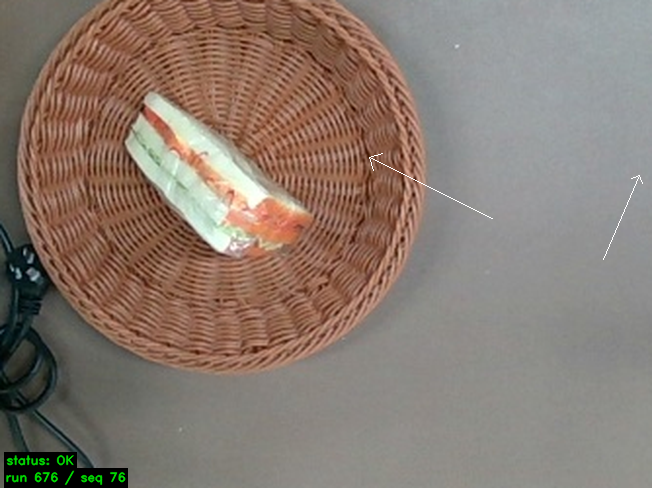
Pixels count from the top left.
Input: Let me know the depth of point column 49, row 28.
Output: ~22.6 in.
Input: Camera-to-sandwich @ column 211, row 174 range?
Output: ~19.4 in.
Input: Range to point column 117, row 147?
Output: ~22.7 in.
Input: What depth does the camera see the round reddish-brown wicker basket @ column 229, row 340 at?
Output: ~23.1 in.
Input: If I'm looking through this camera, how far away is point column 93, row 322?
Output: ~22.0 in.
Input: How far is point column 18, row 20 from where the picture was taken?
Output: ~22.6 in.
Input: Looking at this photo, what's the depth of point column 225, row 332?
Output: ~23.2 in.
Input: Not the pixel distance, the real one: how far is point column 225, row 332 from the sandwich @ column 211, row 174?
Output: ~5.9 in.
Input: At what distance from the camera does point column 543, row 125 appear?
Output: ~23.6 in.
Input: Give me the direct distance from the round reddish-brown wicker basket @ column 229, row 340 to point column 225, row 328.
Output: ~0.4 in.
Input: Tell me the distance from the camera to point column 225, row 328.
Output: ~23.3 in.
